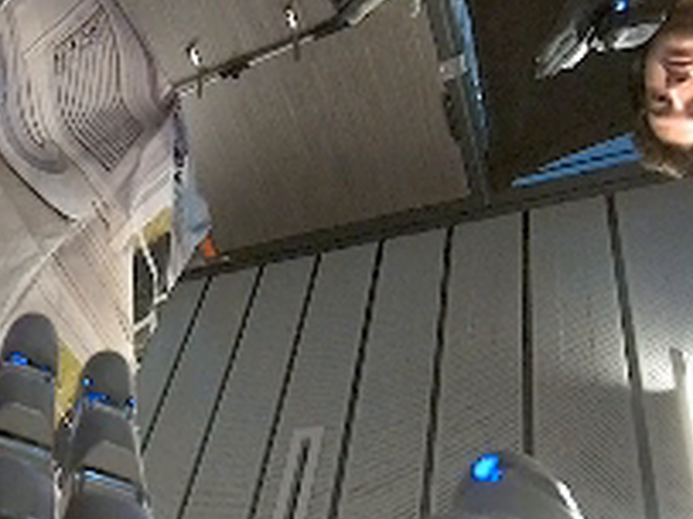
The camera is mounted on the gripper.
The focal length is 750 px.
(1) Tell me the distance from the viewpoint to the spot at pixel <308, 128>. Tell me briefly.
Solution: Around 2.57 m.
(2) Camera distance of the spot at pixel <274, 56>? Tell me briefly.
Solution: About 2.45 m from the camera.
(3) What depth would a depth sensor at the camera report for the spot at pixel <165, 329>? Tell me briefly.
Solution: 2.51 m.
(4) What's the distance between the spot at pixel <329, 97> and the spot at pixel <257, 216>? Tell me briefly.
Solution: Estimated: 0.46 m.
(5) The spot at pixel <165, 329> is how far from the spot at pixel <274, 56>? Tell me briefly.
Solution: 0.88 m
(6) Roughly how far is the spot at pixel <308, 128> from the spot at pixel <230, 329> in the actual scene? Tell me briefly.
Solution: Straight line: 0.66 m.
